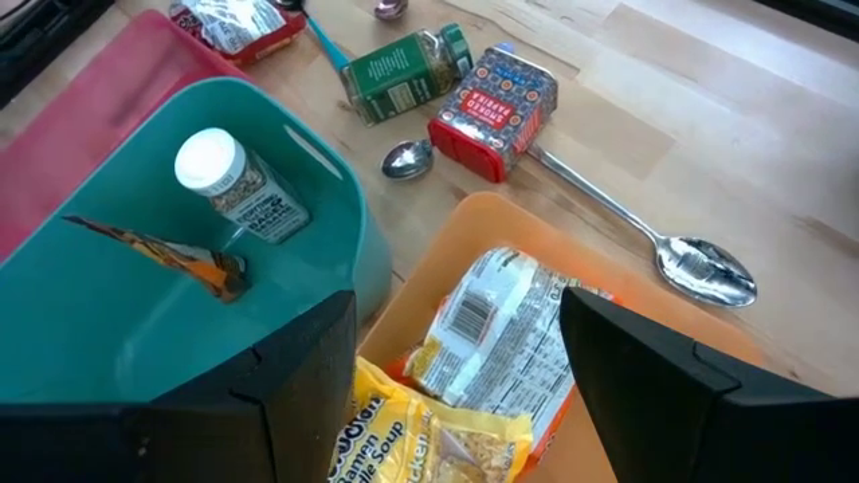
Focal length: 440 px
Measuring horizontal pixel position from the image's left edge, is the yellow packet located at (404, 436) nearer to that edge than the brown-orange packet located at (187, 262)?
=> No
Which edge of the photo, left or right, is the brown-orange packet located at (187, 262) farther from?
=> Right
